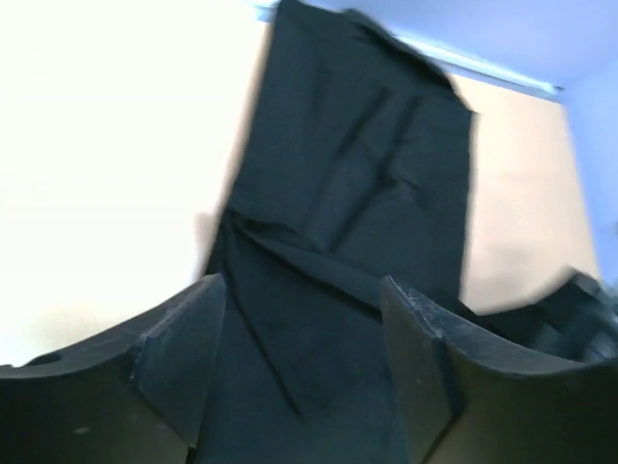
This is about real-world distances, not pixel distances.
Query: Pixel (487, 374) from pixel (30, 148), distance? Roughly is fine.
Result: 28 cm
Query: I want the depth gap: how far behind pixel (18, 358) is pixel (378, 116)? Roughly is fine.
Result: 16 cm
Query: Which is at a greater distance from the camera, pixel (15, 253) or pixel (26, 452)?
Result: pixel (15, 253)
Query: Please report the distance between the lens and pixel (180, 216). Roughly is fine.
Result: 29 cm
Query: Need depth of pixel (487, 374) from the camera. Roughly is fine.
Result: 6 cm
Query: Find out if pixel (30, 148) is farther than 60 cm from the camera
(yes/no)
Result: no
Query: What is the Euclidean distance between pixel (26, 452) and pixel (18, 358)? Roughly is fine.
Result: 21 cm
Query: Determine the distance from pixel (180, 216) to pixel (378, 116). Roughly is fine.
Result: 21 cm
